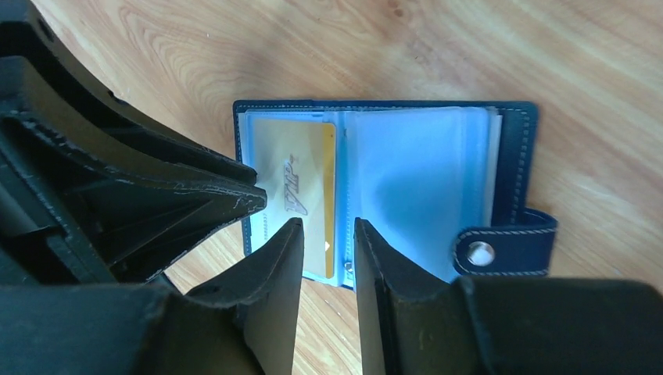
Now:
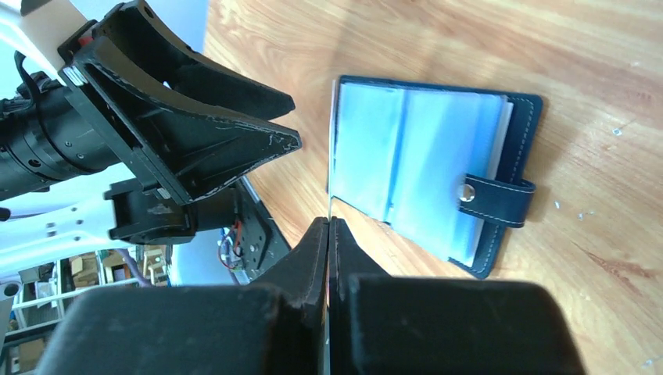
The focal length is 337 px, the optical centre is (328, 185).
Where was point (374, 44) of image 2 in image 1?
[325, 62]
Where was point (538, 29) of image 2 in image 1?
[596, 117]
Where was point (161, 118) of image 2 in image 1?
moved
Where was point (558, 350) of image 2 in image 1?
on the gripper
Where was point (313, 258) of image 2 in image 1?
on the gripper
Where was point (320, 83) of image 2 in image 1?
[227, 94]
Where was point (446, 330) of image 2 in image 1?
on the gripper
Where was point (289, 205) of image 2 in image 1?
hidden
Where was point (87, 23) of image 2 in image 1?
out of view
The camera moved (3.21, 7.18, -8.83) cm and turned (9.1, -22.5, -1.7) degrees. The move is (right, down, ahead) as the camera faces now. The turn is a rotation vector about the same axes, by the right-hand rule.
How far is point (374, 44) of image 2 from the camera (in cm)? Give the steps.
In image 1: (325, 62)
Lens distortion: small
Corrected for the turn = (325, 62) rotated by (-9.1, 22.5, 1.7) degrees = (464, 115)
Shift in x = 464 - 374 = 90 px
Pixels from centre = 464 - 328 = 136 px
Depth = (focal length × move right - pixels from centre × move ahead) / shift = (337 × 3.21 - 136 × (-8.83)) / 90 = (1081.77 - (-1200.88)) / 90 = 2282.65 / 90 = 25.4 cm
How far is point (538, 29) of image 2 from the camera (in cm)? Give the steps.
In image 1: (596, 117)
Lens distortion: small
Corrected for the turn = (596, 117) rotated by (-9.1, 22.5, 1.7) degrees = (924, 163)
Shift in x = 924 - 538 = 386 px
Pixels from centre = 924 - 328 = 596 px
Depth = (focal length × move right - pixels from centre × move ahead) / shift = (337 × 3.21 - 596 × (-8.83)) / 386 = (1081.77 - (-5262.68)) / 386 = 6344.45 / 386 = 16.4 cm
